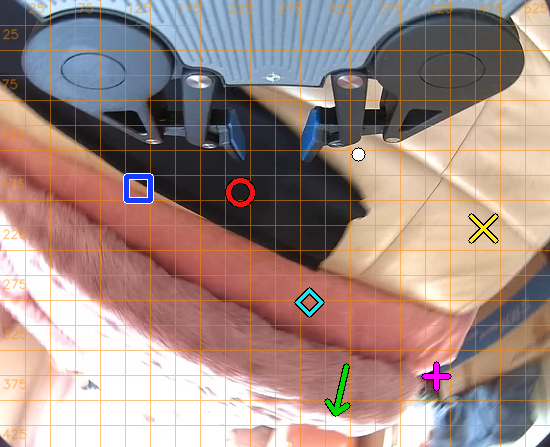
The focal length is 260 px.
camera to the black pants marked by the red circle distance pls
about 0.252 meters
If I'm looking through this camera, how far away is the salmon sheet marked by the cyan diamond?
about 0.306 meters
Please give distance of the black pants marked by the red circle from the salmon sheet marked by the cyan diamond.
about 0.160 meters
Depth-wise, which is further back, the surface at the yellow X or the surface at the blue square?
the surface at the blue square
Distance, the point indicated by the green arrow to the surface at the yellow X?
about 0.290 meters
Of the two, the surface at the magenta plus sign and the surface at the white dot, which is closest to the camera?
the surface at the white dot
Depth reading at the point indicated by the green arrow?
about 0.258 meters
